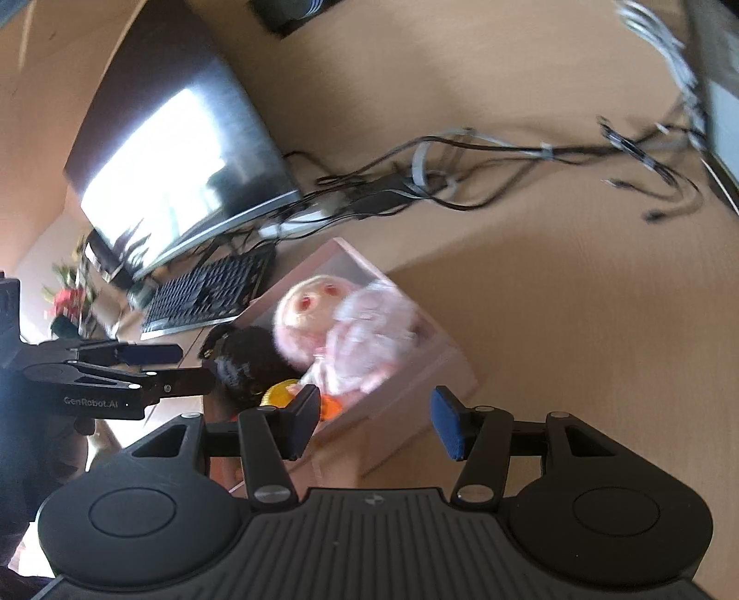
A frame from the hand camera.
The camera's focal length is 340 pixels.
Depth of point (327, 103) from the viewer, in millimeters? Roughly 446 millimetres from the viewpoint.
How far off is point (570, 495) from whoever took this picture, in millimeters? The camera is 49 millimetres from point (570, 495).
Please compute the straight-line distance between the corn located at (277, 395) and point (514, 145). (Unit: millimeters) Close to 375 millimetres.
Give me the depth of the corn located at (277, 395). (Unit: millimeters) Its depth is about 253 millimetres.
